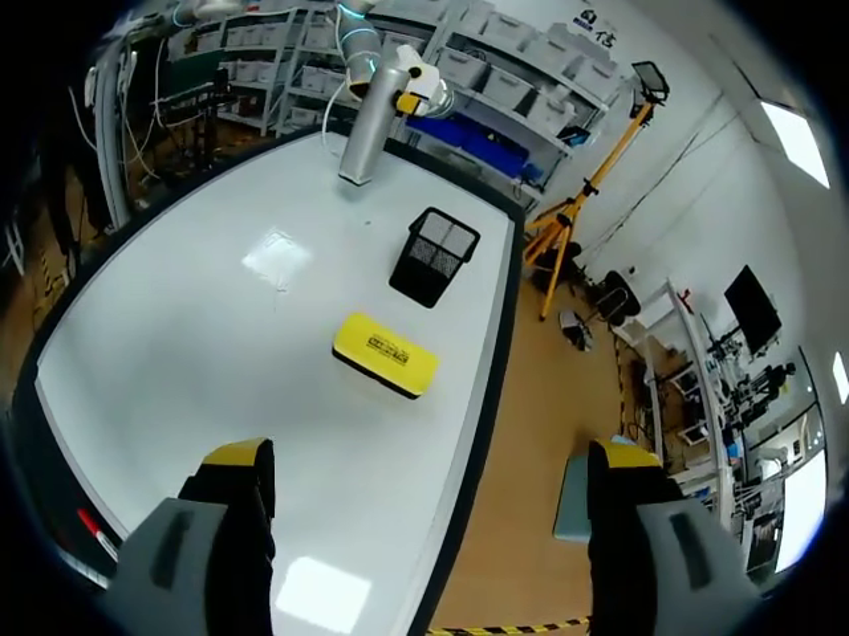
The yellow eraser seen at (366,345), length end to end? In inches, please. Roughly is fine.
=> Approx. 4 in
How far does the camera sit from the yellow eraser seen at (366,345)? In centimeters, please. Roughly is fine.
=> Approx. 28 cm
